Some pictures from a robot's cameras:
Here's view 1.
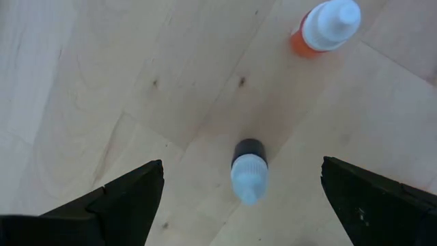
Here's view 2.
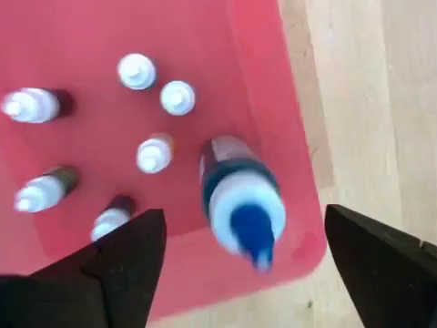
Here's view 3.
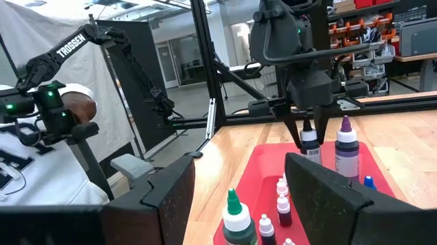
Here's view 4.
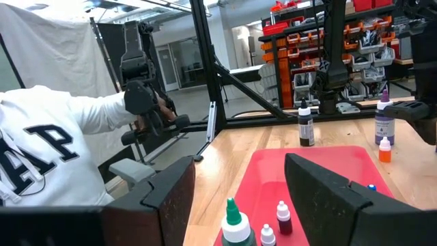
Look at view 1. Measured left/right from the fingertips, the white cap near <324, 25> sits 2.6 cm right.
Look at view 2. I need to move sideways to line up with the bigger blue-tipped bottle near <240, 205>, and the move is 0.3 cm left.
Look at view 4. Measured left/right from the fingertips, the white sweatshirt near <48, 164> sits 32.7 cm left.
